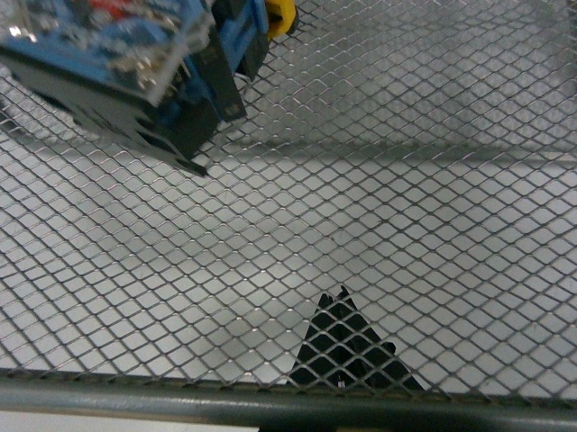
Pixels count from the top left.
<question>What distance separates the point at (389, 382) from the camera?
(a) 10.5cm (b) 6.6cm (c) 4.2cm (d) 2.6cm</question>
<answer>(b) 6.6cm</answer>
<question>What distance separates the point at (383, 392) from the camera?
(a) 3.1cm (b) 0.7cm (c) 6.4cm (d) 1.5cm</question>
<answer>(c) 6.4cm</answer>
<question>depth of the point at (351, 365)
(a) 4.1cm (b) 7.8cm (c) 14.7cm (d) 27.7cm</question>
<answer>(b) 7.8cm</answer>
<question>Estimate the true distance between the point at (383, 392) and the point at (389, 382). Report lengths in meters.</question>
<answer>0.003m.</answer>
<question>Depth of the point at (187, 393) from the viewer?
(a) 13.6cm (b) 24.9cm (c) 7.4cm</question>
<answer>(c) 7.4cm</answer>
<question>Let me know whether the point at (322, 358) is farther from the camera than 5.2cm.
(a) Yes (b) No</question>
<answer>(a) Yes</answer>
